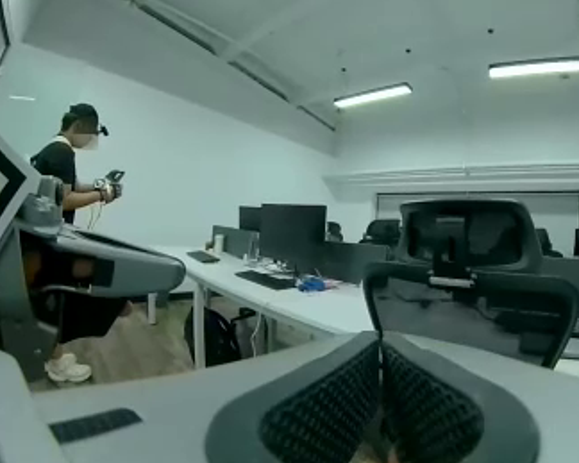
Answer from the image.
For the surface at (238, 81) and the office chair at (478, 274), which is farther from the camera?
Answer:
The surface at (238, 81).
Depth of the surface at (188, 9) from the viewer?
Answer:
Roughly 2.95 m.
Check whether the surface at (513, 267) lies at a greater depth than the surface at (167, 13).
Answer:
Nope.
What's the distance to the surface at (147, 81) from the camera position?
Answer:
Roughly 3.27 m.
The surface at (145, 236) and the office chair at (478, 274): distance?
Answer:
Roughly 3.73 m.
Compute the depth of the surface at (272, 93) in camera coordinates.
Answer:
Roughly 4.47 m.
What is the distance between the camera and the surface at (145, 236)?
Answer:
Roughly 3.47 m.
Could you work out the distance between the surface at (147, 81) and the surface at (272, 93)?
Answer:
Roughly 2.04 m.
